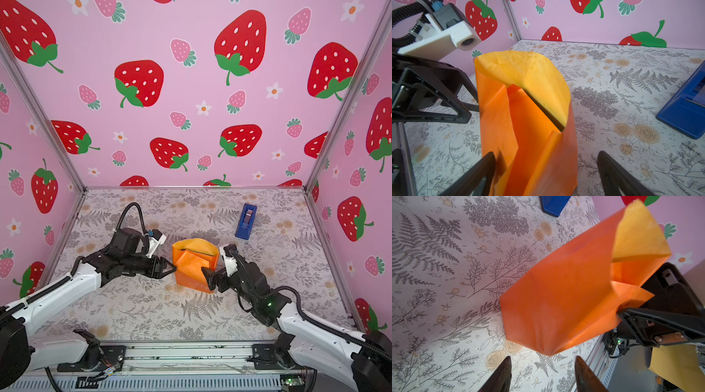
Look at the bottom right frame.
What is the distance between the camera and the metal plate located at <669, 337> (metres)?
approx. 0.137 meters

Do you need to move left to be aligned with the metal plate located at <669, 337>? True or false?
false

